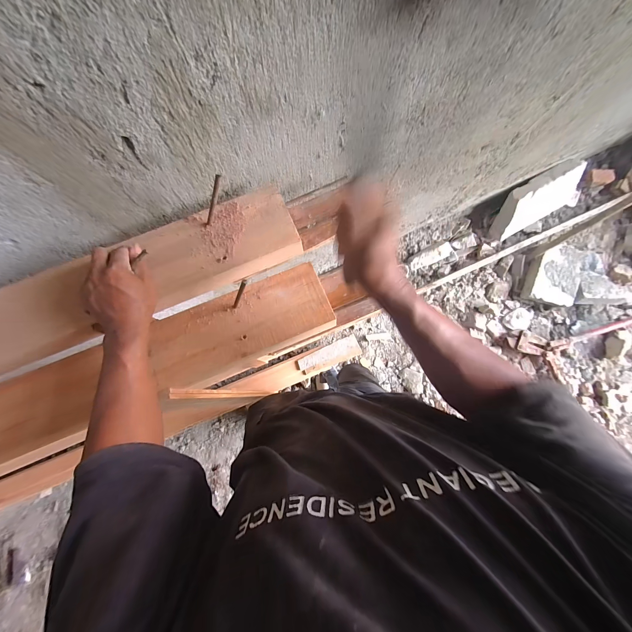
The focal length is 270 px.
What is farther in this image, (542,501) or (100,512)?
(100,512)

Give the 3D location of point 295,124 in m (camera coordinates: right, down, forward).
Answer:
(-0.028, -0.266, 0.380)

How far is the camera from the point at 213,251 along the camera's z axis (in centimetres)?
40.9

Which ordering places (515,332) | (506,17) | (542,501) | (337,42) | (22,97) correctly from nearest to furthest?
(542,501) < (22,97) < (337,42) < (506,17) < (515,332)

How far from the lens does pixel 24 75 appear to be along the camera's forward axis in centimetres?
21.7

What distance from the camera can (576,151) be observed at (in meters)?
1.113

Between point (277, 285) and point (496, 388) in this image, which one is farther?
point (277, 285)

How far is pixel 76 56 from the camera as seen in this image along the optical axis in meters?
0.219

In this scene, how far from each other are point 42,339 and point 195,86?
452 millimetres

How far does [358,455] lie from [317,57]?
42.0 cm

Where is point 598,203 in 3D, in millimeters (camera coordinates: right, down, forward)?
(1360, -543, 1315)

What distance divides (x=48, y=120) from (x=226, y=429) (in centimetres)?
125.4

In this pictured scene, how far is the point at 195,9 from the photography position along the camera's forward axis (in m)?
0.223

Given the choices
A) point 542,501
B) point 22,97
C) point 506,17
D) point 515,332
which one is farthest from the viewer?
point 515,332

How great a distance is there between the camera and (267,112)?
1.125ft

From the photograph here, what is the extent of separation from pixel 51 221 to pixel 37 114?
0.162m

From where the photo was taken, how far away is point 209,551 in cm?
22.5

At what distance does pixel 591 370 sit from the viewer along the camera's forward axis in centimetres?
126.2

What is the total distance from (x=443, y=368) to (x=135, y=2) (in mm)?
415

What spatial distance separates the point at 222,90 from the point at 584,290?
162.4 centimetres

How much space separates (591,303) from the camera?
1.251 metres

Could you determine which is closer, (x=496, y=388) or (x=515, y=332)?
(x=496, y=388)

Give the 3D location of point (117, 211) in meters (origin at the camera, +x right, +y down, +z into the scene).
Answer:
(-0.285, -0.150, 0.392)
